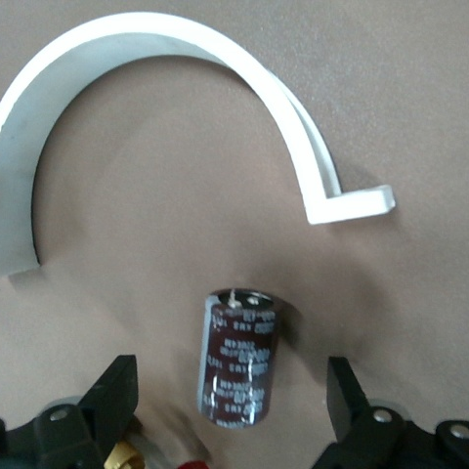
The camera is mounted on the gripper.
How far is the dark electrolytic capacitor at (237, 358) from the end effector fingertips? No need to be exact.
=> Around 3 centimeters
